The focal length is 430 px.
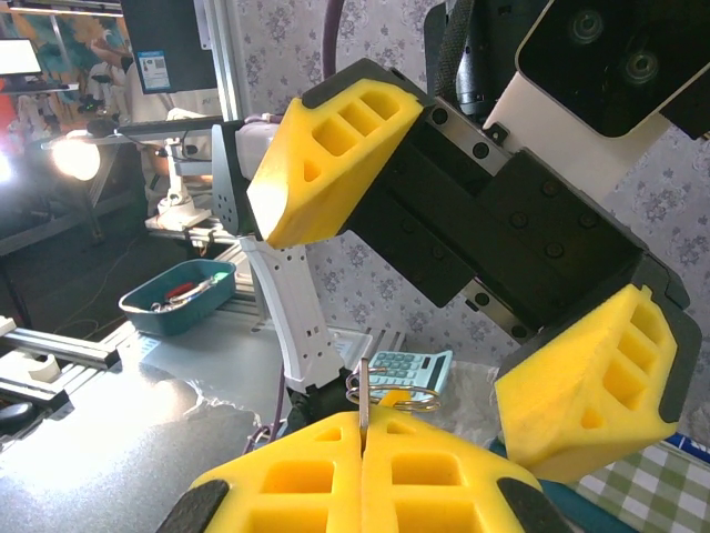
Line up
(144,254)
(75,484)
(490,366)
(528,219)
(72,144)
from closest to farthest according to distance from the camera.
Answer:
(528,219)
(75,484)
(490,366)
(72,144)
(144,254)

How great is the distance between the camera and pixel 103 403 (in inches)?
28.36

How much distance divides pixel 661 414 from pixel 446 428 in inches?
22.72

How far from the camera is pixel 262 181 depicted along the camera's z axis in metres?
0.120

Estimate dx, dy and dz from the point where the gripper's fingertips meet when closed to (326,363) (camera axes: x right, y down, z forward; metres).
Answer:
(-0.038, 0.084, 0.441)

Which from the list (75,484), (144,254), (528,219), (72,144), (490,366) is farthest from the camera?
(144,254)

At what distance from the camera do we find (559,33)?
12.7 cm

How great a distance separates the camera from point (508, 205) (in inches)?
6.07

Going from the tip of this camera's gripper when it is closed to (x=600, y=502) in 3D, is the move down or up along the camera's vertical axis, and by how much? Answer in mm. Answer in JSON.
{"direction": "down", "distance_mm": 247}

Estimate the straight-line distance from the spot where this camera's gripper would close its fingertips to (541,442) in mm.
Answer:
41

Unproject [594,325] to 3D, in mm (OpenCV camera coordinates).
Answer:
(67, 17, 121)

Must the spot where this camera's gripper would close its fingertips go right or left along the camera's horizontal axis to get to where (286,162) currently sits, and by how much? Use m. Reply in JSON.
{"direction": "left", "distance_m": 0.018}

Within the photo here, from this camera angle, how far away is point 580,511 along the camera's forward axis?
1.664 feet

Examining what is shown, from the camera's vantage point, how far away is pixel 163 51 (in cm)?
81.4

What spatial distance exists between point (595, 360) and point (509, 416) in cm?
2.8

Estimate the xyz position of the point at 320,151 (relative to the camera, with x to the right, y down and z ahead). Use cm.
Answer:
(-0.9, -3.0, 11.1)

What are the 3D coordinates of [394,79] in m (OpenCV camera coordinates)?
(0.012, -0.059, 0.137)

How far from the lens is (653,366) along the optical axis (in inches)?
4.41

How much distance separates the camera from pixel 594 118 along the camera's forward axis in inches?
5.28

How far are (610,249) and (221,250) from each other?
52.14 inches

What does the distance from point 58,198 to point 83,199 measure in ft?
0.543

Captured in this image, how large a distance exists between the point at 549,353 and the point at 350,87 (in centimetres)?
10.0

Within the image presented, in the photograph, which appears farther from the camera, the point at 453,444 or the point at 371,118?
the point at 371,118

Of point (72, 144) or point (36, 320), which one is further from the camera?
point (36, 320)

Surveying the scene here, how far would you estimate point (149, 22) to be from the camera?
30.97 inches

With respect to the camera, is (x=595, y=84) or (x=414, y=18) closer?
(x=595, y=84)

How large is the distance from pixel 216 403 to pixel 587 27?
2.356ft
